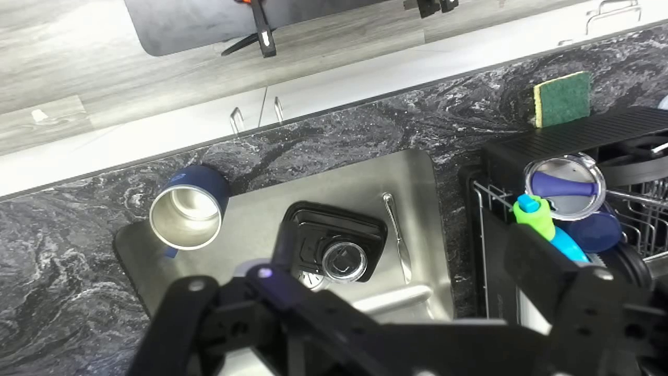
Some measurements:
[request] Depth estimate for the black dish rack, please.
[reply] 53.9 centimetres.
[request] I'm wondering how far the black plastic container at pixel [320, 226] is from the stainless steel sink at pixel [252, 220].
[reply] Somewhere around 13.8 centimetres.
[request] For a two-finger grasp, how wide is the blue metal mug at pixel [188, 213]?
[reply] Around 11.4 centimetres, I'd say.
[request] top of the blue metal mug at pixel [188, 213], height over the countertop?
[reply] It reaches 10.2 centimetres.
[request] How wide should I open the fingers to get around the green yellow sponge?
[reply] Probably around 8.3 centimetres.
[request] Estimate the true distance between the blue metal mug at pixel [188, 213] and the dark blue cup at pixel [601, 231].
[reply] The distance is about 57.7 centimetres.
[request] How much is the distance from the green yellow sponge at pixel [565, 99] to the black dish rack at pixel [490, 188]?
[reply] Roughly 19.2 centimetres.
